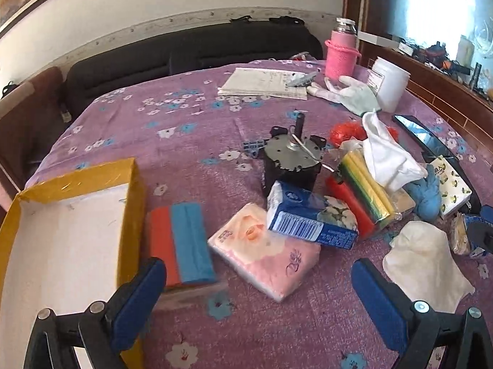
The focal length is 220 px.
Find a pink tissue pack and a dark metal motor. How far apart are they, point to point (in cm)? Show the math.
Pink tissue pack: at (264, 251), depth ≈ 16.5 cm
Dark metal motor: at (293, 158), depth ≈ 20.2 cm
Offset in the image plane ≈ 8.2 cm
Depth offset = 20.2 − 16.5 = 3.7 cm
Straight-line distance = √(offset in the image plane² + depth offset²) = √(8.2² + 3.7²) = 9.0 cm
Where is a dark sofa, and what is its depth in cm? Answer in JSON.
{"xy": [188, 54], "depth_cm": 114.3}
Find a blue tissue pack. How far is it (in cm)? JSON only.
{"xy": [311, 219], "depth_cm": 15.8}
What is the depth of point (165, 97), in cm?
44.4
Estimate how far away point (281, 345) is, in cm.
13.5
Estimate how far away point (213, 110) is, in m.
0.376
